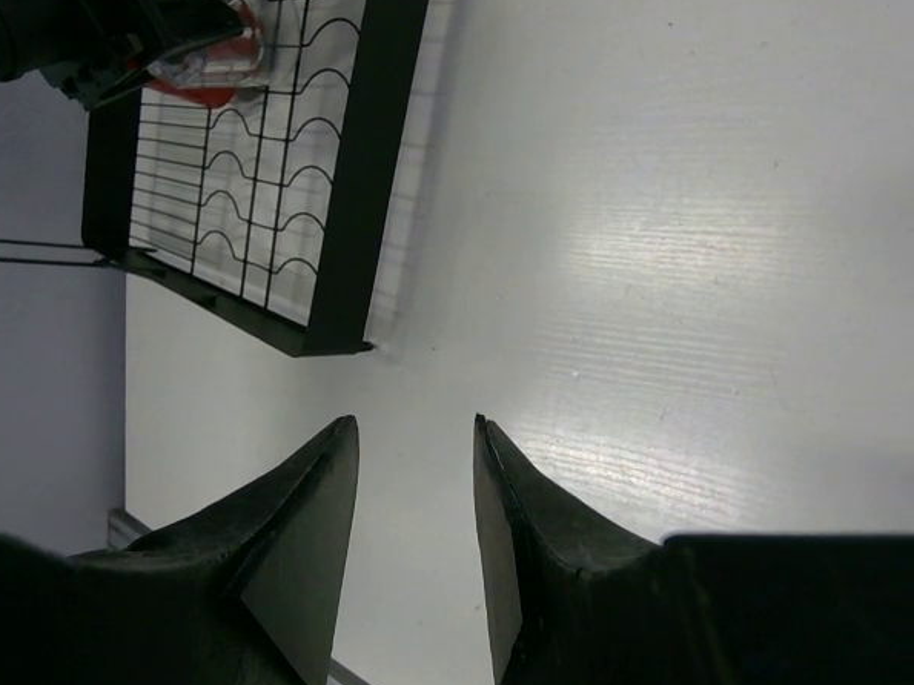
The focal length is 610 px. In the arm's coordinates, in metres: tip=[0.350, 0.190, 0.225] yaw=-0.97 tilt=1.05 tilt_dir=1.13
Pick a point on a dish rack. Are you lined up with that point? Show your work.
Dish rack: at (249, 208)
Spot straight below the gripper: (701, 382)
Offset right in the image ≈ -0.363 m
Offset up in the image ≈ 0.135 m
Image right, in the arm's axes = (cos(yaw), sin(yaw)) = (cos(-0.97), sin(-0.97)) = (0.565, -0.825)
Image up, in the arm's axes = (-sin(yaw), cos(yaw)) = (0.825, 0.565)
Move = offset right · image right + offset up · image up = -0.363 · (0.565, -0.825) + 0.135 · (0.825, 0.565) = (-0.094, 0.376) m
Goal = tip + move = (0.350, 0.190) + (-0.094, 0.376) = (0.256, 0.566) m
Distance to move = √((-0.094)² + 0.376²) = 0.388 m
Lined up (within 0.02 m)? 0.388 ≥ 0.02, so no
